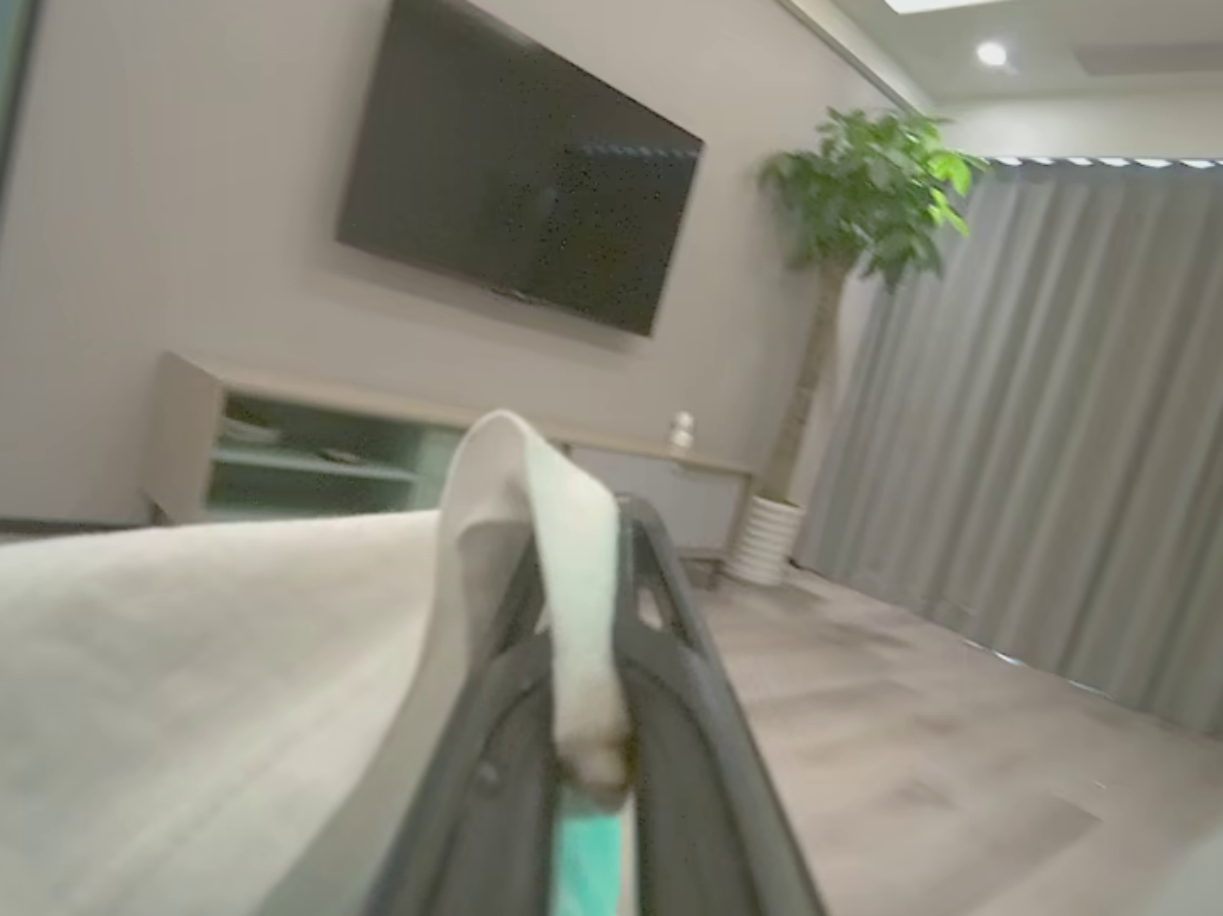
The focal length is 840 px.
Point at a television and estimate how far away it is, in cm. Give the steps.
Position in the image: (513, 178)
Edge pixels: (481, 288), (555, 55)
Apparent size = √((555 - 481)² + (288 - 55)²) = 244 px
Real size ≈ 71.7 cm
Distance from the camera = focal length × real size / apparent size = 840 × 71.7 / 244 = 246.8 cm
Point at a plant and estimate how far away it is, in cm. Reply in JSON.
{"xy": [867, 204], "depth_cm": 322.4}
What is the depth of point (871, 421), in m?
3.96
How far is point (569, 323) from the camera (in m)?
2.84
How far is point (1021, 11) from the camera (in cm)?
291.4
